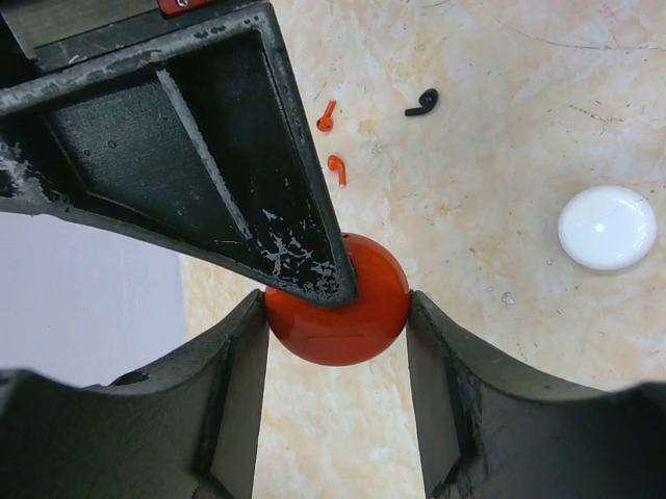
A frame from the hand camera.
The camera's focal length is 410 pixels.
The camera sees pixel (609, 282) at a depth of 10 inches.
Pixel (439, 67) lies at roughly 13 inches from the camera.
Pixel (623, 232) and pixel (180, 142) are 9 inches apart.
